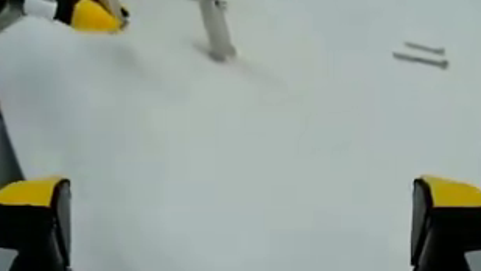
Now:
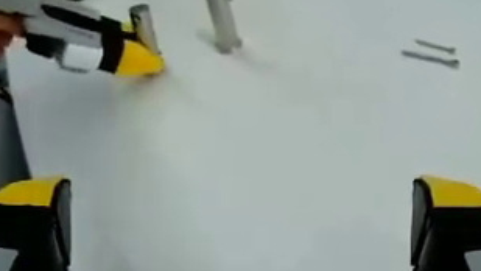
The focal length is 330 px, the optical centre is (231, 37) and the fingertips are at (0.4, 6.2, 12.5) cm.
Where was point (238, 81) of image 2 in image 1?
[231, 87]
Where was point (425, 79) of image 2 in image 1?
[414, 81]
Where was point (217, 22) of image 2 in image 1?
[210, 32]
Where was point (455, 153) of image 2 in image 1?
[448, 152]
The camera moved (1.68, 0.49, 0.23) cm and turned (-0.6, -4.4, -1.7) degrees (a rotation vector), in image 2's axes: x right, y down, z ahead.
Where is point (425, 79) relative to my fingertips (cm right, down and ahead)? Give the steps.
In image 1: (414, 81)
Lens distortion: noticeable, but triangulation still works here
Corrected for the turn = (414, 81) rotated by (0.6, 4.4, 1.7) degrees = (447, 86)
Parallax in x = 447 - 425 = 22 px
Pixels from centre = 447 - 231 = 216 px
Depth = (focal length × move right - pixels from centre × move ahead) / parallax = (330 × 1.68 - 216 × 0.23) / 22 = (554.4 - 49.68) / 22 = 504.72 / 22 = 22.9 cm
Right of the camera ≈ 15.4 cm
Down from the camera ≈ 3.3 cm
Offset = (right, down, depth) - fingertips = (15.4, 3.3, 22.9) - (0.4, 6.2, 12.5) = (15.0, -2.9, 10.4) cm
Between the fingers? no
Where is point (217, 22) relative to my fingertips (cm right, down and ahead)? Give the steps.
In image 1: (210, 32)
Lens distortion: small
Corrected for the turn = (210, 32) rotated by (0.6, 4.4, 1.7) degrees = (236, 28)
Parallax in x = 236 - 217 = 19 px
Pixels from centre = 236 - 231 = 5 px
Depth = (focal length × move right - pixels from centre × move ahead) / parallax = (330 × 1.68 - 5 × 0.23) / 19 = (554.4 - 1.15) / 19 = 553.25 / 19 = 29.1 cm
Right of the camera = (x - centre x) × depth / focal length = (217 - 231) × 29.1 / 330 = -1.2 cm
Down from the camera = (y - centre y) × depth / focal length = (22 - 37) × 29.1 / 330 = -1.3 cm
Offset = (right, down, depth) - fingertips = (-1.2, -1.3, 29.1) - (0.4, 6.2, 12.5) = (-1.6, -7.5, 16.6) cm
Between the fingers? no
